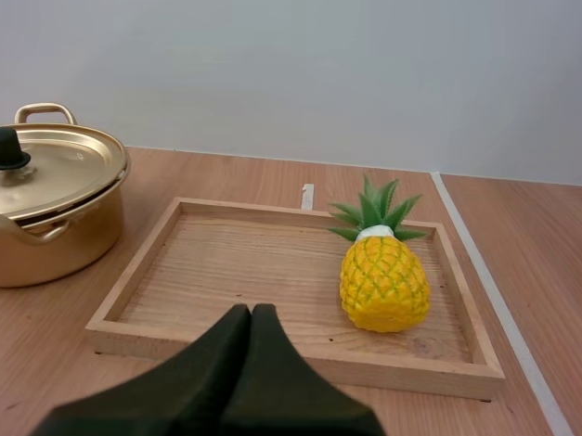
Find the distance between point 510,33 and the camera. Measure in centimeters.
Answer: 38.0
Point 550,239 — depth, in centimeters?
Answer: 36.8
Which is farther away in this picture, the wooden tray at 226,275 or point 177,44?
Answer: point 177,44
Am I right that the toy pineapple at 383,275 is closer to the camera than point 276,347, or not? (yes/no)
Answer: no
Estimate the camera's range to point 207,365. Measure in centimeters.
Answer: 7.3
